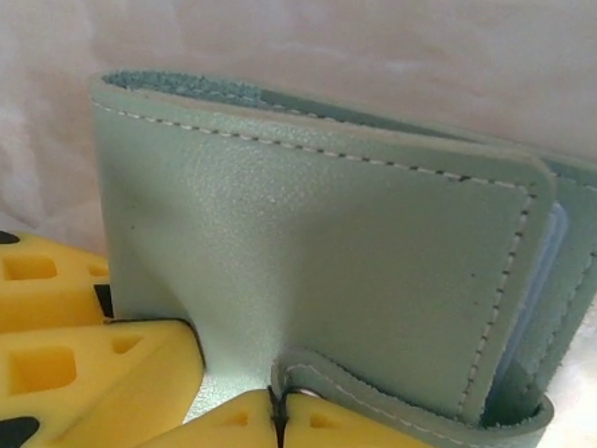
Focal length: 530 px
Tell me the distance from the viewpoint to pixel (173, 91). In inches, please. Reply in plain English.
The distance from the camera to pixel (173, 91) is 3 inches.
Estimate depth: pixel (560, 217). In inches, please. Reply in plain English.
The camera's distance to pixel (560, 217) comes out to 3 inches.
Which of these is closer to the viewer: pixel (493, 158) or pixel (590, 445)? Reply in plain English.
Between pixel (493, 158) and pixel (590, 445), the one that comes first in depth is pixel (493, 158).
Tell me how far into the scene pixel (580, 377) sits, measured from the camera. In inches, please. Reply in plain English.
The camera sees pixel (580, 377) at a depth of 4 inches.
